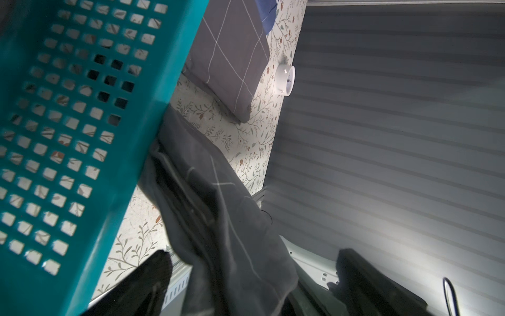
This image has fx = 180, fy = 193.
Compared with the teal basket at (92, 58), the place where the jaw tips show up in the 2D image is lower.
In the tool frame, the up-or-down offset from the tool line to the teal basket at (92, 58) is 0.090m up.
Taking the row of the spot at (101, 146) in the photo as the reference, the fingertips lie below it.
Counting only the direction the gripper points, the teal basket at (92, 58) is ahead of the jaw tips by 0.067m.
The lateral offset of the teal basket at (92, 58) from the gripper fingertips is 0.104m to the left.
